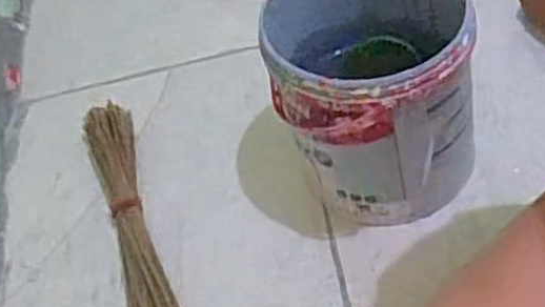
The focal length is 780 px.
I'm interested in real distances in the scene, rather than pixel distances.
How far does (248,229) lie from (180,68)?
0.245 metres

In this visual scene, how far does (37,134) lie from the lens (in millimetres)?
894

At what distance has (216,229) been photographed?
763mm

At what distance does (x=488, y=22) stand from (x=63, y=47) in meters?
0.507

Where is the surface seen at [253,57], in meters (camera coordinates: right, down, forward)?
(-0.022, -0.112, 0.907)

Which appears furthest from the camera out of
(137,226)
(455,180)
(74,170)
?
(74,170)

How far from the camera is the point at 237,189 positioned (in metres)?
0.789

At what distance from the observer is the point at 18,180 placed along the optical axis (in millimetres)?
859

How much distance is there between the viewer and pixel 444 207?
71.9 cm

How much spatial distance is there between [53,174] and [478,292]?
23.21 inches

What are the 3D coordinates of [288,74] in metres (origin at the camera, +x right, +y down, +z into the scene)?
(0.013, -0.062, 0.610)

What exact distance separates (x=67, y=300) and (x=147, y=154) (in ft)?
0.538

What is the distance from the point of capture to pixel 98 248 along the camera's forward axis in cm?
77.3

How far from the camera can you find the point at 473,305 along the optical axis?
0.352 metres

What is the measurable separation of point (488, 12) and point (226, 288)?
0.439 m

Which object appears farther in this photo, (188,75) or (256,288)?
(188,75)

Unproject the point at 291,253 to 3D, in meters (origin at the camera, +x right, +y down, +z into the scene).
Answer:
(0.019, 0.092, 0.730)

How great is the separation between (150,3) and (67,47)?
0.118 meters

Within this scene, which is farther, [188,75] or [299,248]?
[188,75]

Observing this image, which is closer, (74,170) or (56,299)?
(56,299)

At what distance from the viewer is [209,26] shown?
96.3cm

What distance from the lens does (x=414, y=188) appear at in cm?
68.9

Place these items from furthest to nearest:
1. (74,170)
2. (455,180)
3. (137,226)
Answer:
(74,170), (137,226), (455,180)
